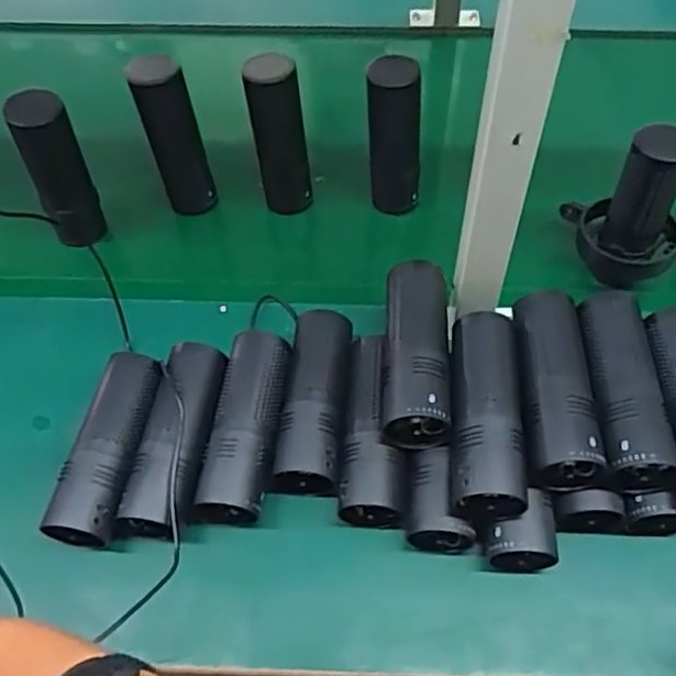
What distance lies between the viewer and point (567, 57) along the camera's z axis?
100.6 cm

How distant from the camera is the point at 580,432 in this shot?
0.486 m

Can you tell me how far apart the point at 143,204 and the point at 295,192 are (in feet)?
0.613

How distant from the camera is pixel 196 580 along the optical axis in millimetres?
546

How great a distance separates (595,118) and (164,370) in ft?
2.777

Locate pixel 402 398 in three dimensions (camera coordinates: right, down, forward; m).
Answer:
(0.050, 0.047, 0.510)

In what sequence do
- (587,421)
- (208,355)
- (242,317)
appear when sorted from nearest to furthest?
(587,421) < (208,355) < (242,317)

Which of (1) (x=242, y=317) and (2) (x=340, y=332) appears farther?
(1) (x=242, y=317)

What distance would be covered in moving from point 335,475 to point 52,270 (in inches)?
16.64

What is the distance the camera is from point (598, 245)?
68.1cm

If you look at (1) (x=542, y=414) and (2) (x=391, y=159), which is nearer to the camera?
(1) (x=542, y=414)

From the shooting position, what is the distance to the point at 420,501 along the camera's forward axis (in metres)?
0.514

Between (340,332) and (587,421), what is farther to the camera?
(340,332)

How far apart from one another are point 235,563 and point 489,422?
0.241 meters

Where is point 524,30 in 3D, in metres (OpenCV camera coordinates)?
(0.111, -0.182, 0.398)

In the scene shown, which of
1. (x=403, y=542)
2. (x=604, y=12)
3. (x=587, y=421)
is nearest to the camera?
(x=587, y=421)

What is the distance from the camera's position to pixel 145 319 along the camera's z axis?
2.243 feet

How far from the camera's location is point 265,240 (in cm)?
74.2

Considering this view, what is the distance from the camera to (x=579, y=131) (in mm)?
1097

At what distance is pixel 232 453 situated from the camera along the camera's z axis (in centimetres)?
53.6

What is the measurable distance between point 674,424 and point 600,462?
0.254 ft

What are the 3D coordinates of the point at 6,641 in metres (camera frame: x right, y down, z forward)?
(-0.175, 0.160, 0.350)

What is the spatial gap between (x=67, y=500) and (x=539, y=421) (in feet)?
1.214
